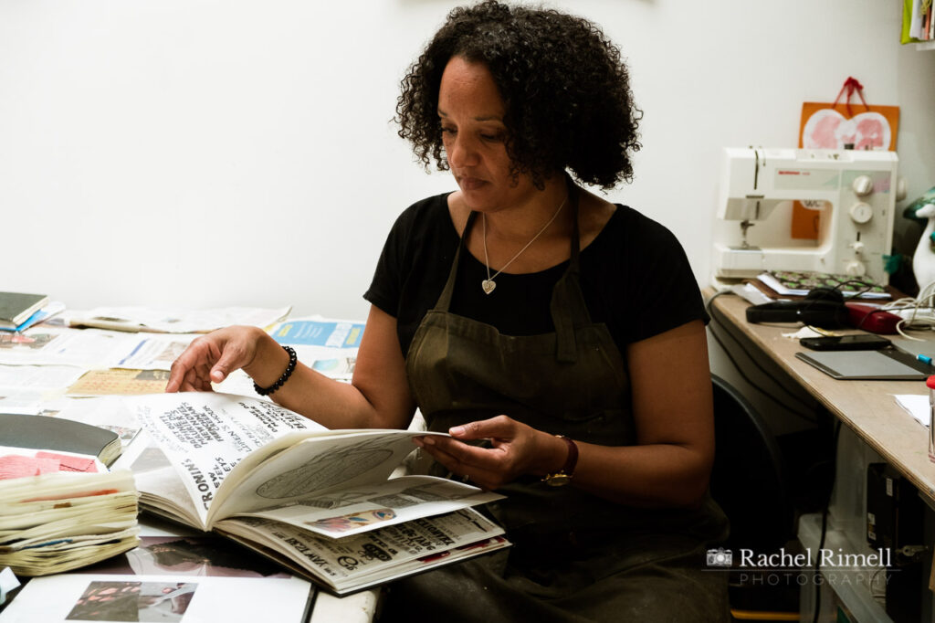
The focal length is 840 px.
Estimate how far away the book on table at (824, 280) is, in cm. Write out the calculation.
Edge pixels: (761, 282), (885, 287)
Real size parallel to the image plane ≈ 30.5 cm
Size in the image = √((885 - 761)² + (287 - 282)²) = 124 px
Distance = focal length · real size / size in the image = 840 · 30.5 / 124 = 206.6 cm
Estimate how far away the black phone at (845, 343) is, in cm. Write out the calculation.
Edge pixels: (799, 343), (891, 341)
Real size parallel to the image plane ≈ 18.3 cm
Size in the image = √((891 - 799)² + (343 - 341)²) = 92 px
Distance = focal length · real size / size in the image = 840 · 18.3 / 92 = 167.1 cm
